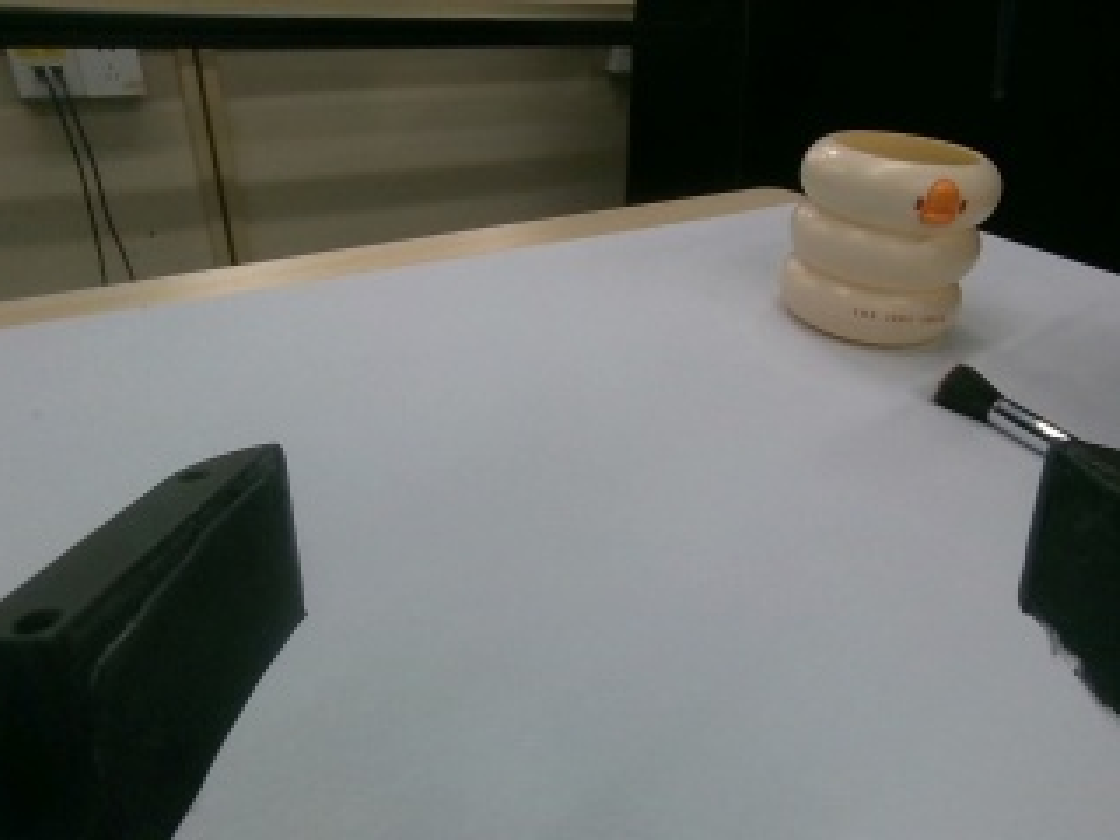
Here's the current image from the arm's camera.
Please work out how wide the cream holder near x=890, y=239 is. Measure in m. Maybe 0.097 metres.
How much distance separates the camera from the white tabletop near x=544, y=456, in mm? 309 millimetres.
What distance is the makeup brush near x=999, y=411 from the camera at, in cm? Roughly 35.0 centimetres from the viewpoint.
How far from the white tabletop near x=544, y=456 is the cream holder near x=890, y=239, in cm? About 21.7 centimetres, straight-line.
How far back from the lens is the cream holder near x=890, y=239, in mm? Estimated at 386 millimetres.
